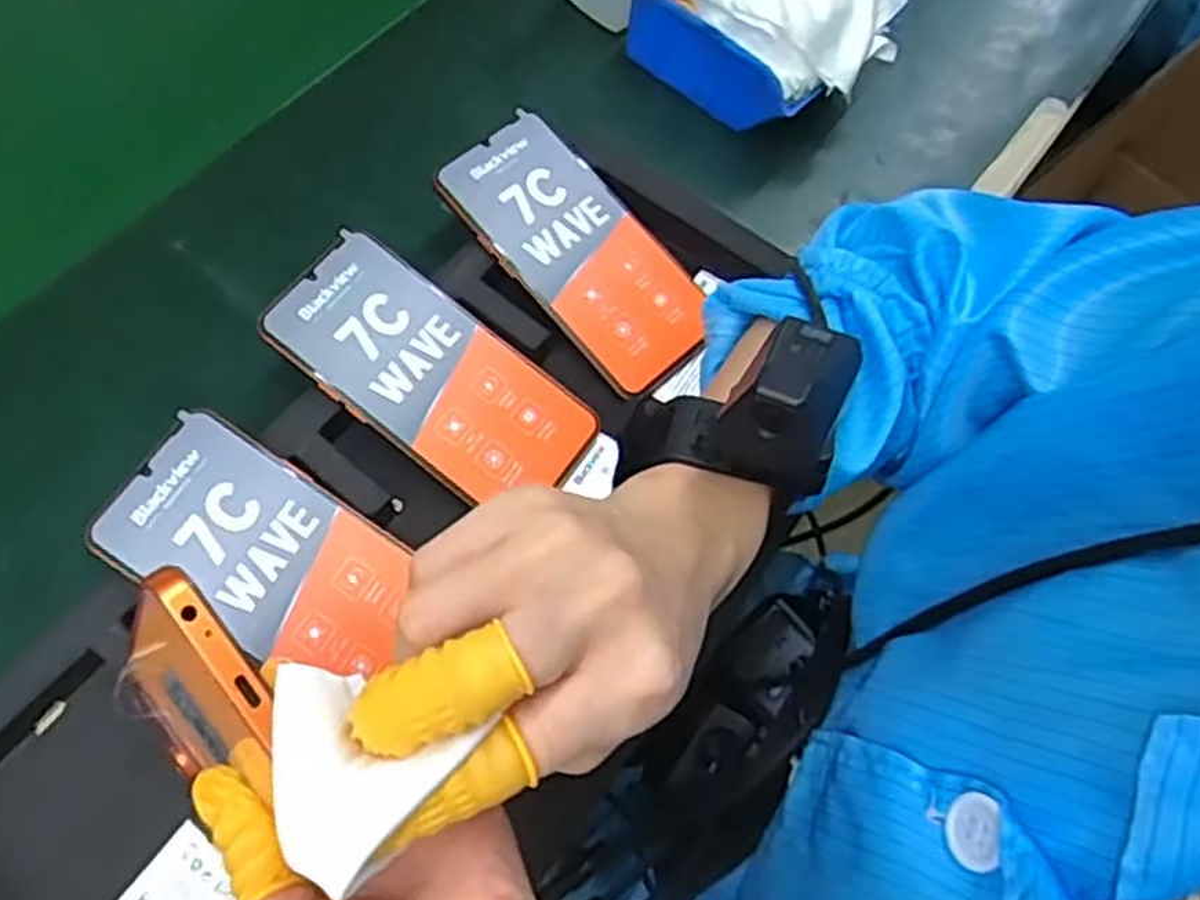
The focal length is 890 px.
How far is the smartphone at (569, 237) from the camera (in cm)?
47.3
